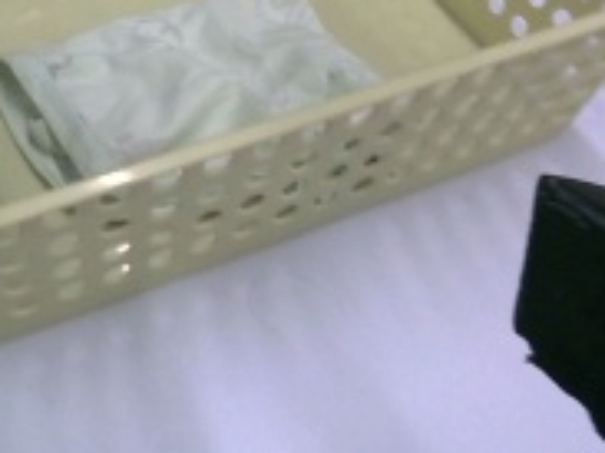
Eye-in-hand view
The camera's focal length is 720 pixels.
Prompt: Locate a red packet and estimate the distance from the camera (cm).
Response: red packet not visible

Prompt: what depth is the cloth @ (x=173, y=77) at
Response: approx. 26.1 cm

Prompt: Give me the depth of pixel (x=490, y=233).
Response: approx. 28.3 cm

